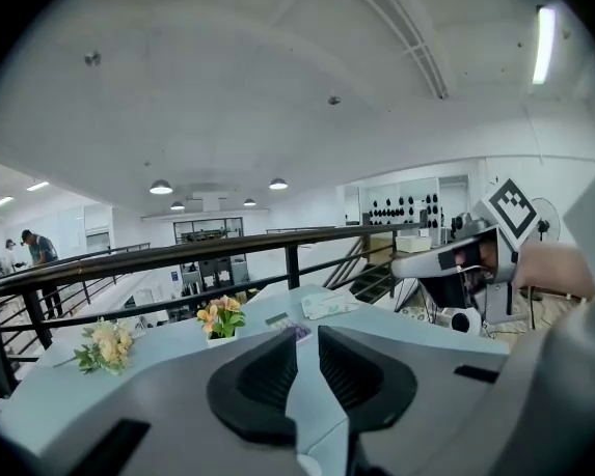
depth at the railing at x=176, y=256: 0.519 m
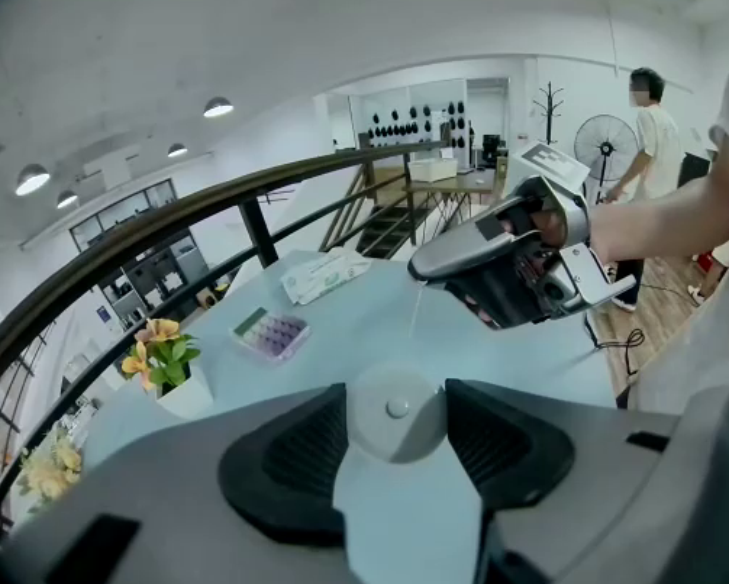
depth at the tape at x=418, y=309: 0.385 m
